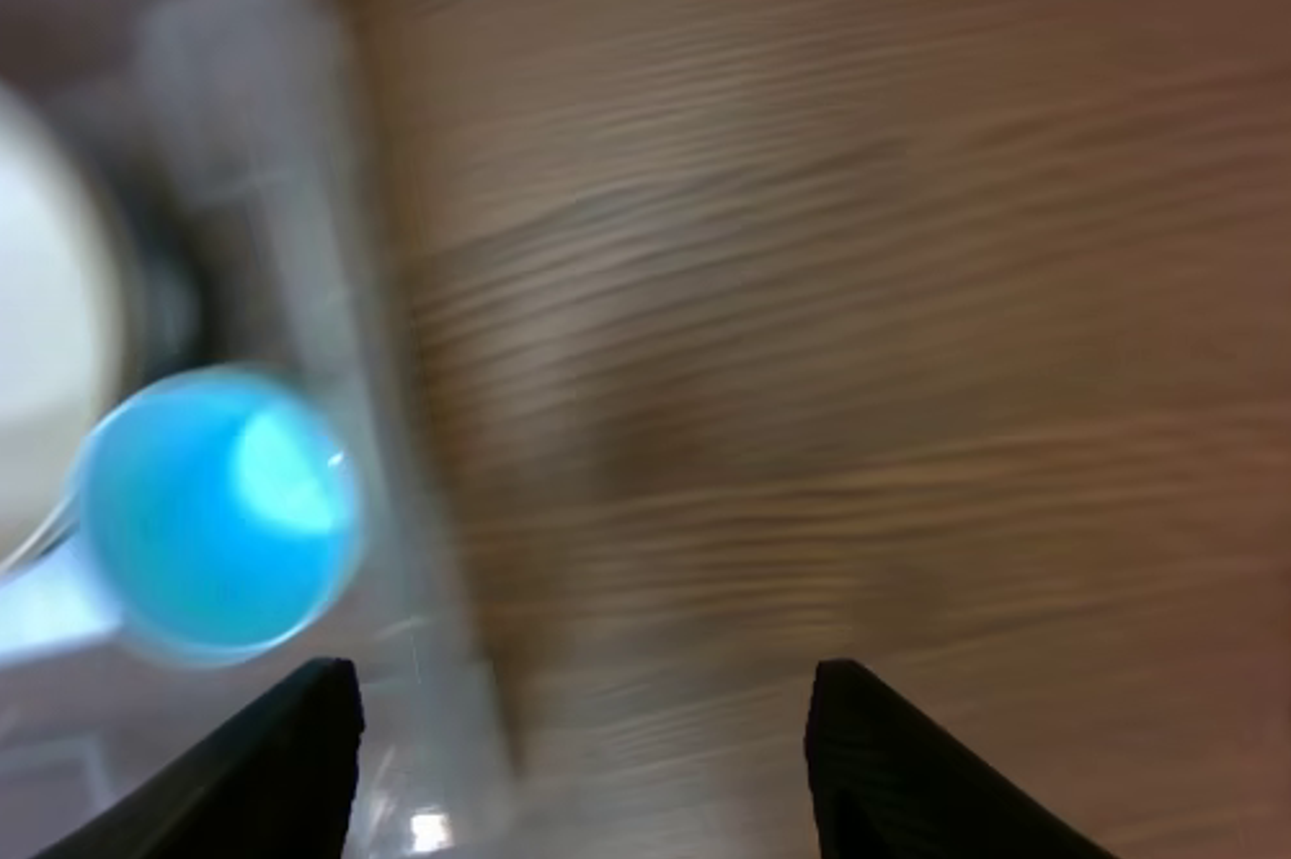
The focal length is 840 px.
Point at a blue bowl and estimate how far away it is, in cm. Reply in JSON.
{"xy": [218, 496], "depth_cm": 26.5}
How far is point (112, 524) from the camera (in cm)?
23.6
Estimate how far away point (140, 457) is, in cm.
24.1
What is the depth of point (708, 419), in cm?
32.7
